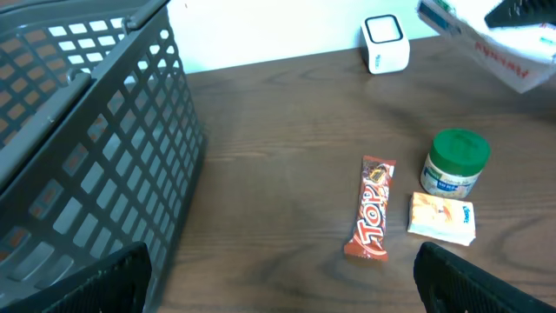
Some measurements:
<question>Point column 306, row 36 vs point column 321, row 226, which is nearer the lens?</question>
<answer>Point column 321, row 226.</answer>
<question>Check whether point column 248, row 286 lies at a greater depth than point column 144, row 110. Answer yes or no.</question>
<answer>Yes.</answer>
<question>What depth does the camera see point column 181, row 96 at?</question>
<answer>416 mm.</answer>
<question>How far do you reckon point column 306, row 36 is from point column 144, row 110?</question>
<answer>525 mm.</answer>
<question>Tell me the distance between the camera and point column 334, row 174.</question>
<answer>470 mm.</answer>
<question>Point column 181, row 96 and point column 248, row 286: distance?</question>
<answer>283 mm.</answer>
